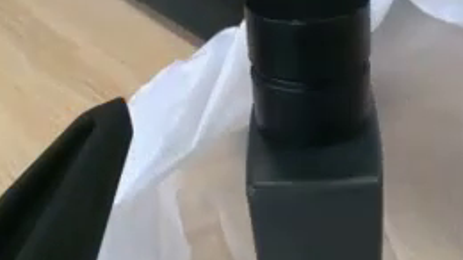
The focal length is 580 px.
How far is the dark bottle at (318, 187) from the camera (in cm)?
13.1
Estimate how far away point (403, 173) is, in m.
0.26
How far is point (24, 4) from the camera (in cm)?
53.0
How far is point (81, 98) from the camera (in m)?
0.39
